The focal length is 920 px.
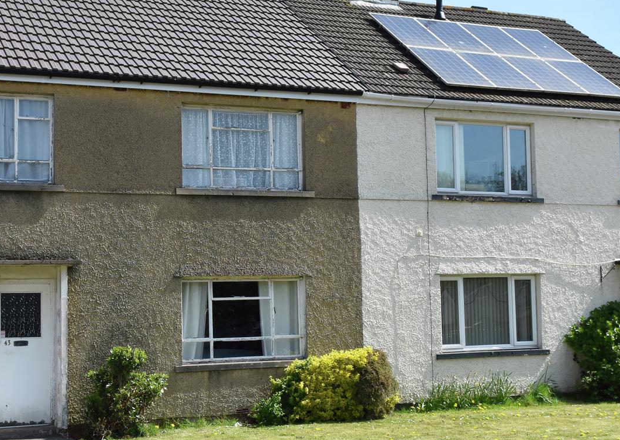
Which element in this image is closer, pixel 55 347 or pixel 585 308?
pixel 55 347

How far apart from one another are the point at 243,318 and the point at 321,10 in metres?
7.65

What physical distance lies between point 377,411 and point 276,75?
5.86m

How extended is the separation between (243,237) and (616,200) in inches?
315

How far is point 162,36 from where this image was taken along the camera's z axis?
1597 cm

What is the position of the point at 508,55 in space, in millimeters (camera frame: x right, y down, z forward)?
(4074, -3390, 19630)

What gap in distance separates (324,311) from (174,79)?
458cm

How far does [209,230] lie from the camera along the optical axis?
14.9m

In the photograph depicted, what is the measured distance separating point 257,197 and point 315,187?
111cm

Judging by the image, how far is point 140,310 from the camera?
46.5 ft

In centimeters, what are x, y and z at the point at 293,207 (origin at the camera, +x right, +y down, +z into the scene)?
(-27, -21, 1560)

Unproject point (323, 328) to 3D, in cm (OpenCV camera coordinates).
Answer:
(23, 184, 1562)

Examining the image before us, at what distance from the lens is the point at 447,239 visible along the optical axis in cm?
1699

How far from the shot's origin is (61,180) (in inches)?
546

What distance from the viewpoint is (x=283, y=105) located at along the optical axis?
622 inches

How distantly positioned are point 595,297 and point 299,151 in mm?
6737

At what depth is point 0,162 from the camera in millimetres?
13596

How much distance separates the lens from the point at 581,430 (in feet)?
44.2

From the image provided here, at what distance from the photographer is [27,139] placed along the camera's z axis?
45.4 feet

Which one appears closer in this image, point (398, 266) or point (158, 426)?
point (158, 426)

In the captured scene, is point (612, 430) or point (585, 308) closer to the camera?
point (612, 430)
